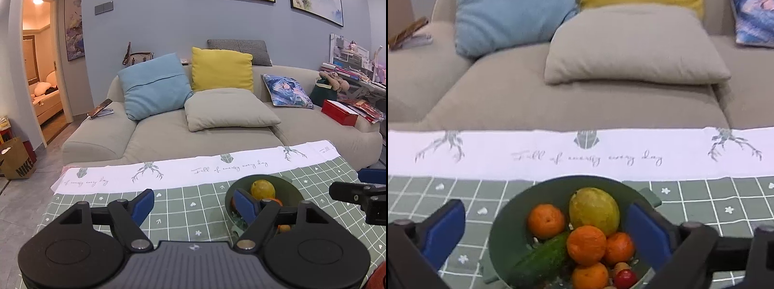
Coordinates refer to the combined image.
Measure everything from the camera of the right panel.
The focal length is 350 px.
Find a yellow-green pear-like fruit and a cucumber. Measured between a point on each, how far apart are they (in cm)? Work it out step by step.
Yellow-green pear-like fruit: pixel (593, 210), depth ≈ 40.1 cm
Cucumber: pixel (541, 258), depth ≈ 35.4 cm
Gap in the image plane ≈ 7.4 cm
Depth gap = 40.1 − 35.4 = 4.7 cm
Straight-line distance = √(gap in the image plane² + depth gap²) = √(7.4² + 4.7²) = 8.8 cm
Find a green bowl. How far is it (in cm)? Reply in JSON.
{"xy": [506, 229], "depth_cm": 41.4}
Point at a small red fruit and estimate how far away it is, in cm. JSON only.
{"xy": [625, 278], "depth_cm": 35.5}
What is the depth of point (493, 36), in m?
1.12
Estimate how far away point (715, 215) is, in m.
0.46
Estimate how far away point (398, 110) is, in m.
0.85
